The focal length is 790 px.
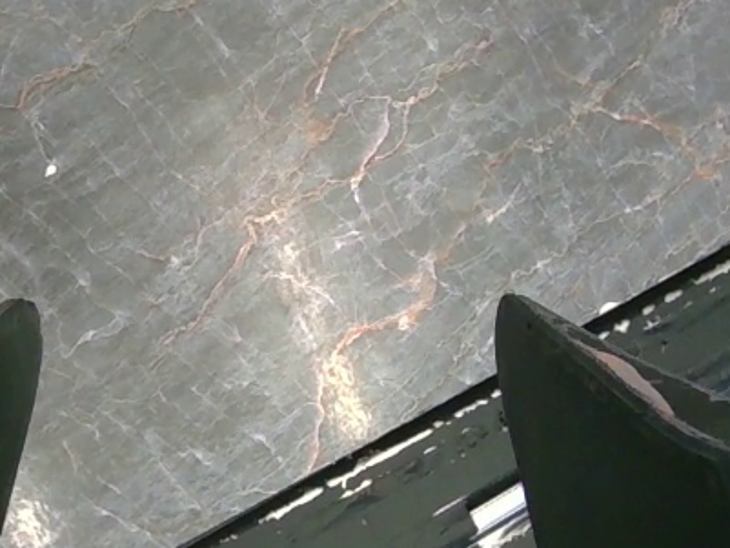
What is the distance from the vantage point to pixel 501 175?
36.1cm

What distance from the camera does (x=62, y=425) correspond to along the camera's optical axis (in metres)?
0.296

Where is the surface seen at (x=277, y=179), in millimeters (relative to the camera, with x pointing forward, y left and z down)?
(317, 36, -39)

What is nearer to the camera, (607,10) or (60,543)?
(60,543)

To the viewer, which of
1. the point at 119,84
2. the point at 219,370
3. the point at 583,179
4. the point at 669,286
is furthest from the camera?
the point at 669,286

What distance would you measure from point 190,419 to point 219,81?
13.6 cm

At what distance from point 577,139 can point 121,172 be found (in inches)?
8.30

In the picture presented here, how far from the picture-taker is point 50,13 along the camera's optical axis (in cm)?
27.1

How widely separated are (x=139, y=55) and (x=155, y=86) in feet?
0.043

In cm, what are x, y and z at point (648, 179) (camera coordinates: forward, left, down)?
(39.7, -13.6, -4.7)

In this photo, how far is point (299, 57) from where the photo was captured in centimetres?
31.3

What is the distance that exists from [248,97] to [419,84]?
3.02 inches

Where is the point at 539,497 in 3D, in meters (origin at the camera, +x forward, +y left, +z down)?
(0.130, -0.027, 0.035)

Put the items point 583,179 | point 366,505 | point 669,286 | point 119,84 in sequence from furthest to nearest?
1. point 669,286
2. point 583,179
3. point 366,505
4. point 119,84

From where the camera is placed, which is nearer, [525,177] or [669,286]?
[525,177]

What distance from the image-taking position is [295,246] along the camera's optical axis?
1.066 feet

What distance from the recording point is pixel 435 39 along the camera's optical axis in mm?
338

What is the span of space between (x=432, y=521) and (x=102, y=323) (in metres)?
0.177

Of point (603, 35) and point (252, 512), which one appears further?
point (603, 35)

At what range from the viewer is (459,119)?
0.348 m

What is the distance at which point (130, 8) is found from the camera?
28.2cm

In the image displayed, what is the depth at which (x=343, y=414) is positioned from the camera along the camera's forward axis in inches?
13.62
